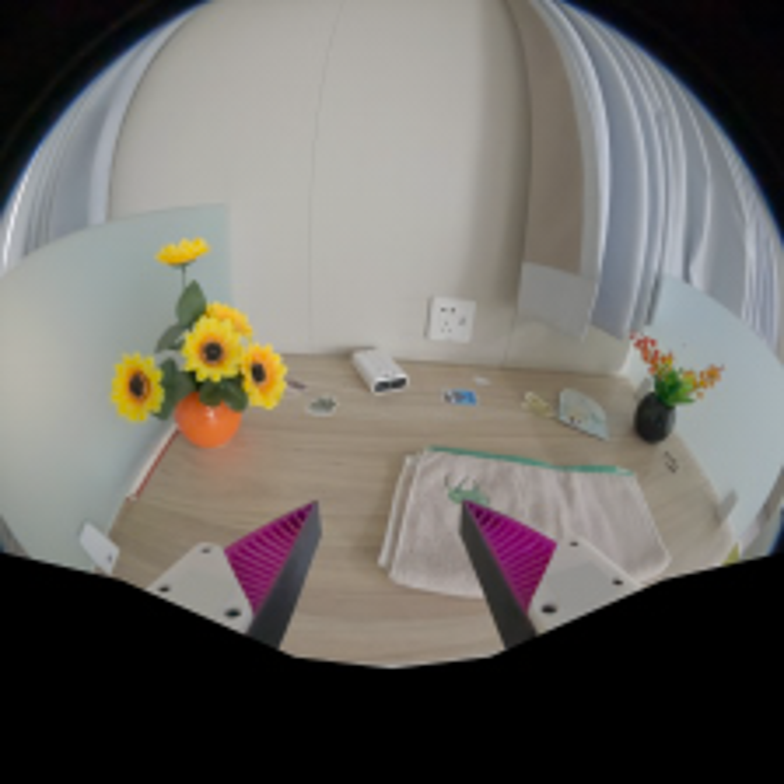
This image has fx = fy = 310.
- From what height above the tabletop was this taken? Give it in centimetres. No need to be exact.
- 29 centimeters
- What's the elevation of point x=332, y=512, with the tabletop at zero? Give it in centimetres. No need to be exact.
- 0 centimeters
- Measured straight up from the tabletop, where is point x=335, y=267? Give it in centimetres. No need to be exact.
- 18 centimeters
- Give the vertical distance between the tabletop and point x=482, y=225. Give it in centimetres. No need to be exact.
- 29 centimeters
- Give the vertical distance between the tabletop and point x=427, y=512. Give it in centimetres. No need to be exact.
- 2 centimeters
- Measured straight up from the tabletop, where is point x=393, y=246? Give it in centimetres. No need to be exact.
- 23 centimeters
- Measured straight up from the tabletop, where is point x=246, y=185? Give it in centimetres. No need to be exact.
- 36 centimeters
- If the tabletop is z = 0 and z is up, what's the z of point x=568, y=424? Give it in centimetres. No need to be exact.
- 0 centimeters
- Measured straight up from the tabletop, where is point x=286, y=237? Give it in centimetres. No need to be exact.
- 24 centimeters
